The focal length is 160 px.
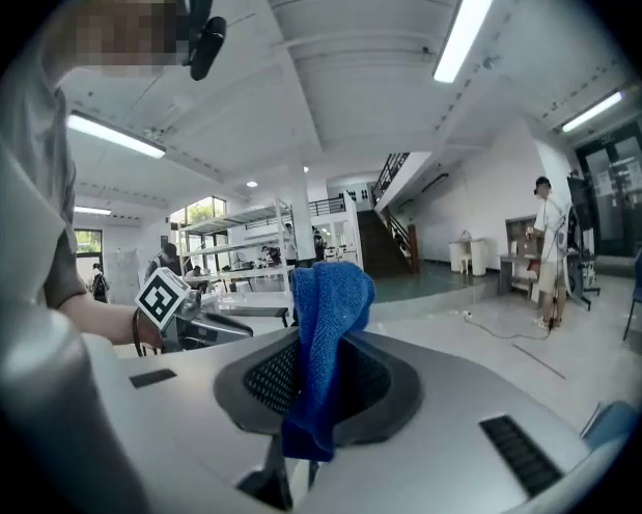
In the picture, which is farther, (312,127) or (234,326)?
(312,127)

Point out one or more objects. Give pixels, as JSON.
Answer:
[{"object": "cloth", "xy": [328, 303]}]

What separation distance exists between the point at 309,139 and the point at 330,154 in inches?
15.61

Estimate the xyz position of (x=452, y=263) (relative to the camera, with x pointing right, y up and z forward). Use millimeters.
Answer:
(3197, -170, 3156)

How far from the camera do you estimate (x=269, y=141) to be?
1991 millimetres

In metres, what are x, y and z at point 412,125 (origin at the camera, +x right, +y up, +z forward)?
(1.379, 1.996, 1.743)

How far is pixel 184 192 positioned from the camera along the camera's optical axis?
9.201 ft

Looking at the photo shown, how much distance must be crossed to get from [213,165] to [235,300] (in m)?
2.34

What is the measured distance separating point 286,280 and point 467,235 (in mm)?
4230

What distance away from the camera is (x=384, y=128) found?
6.142ft

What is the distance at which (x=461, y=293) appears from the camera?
202.1 centimetres

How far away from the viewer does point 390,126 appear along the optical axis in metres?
1.81

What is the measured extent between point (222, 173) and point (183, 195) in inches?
55.44

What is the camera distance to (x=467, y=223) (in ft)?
9.61

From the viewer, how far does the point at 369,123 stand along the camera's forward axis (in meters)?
1.77

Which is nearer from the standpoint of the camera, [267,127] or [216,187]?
[267,127]

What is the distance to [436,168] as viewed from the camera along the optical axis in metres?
3.10

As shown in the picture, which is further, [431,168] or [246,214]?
[431,168]
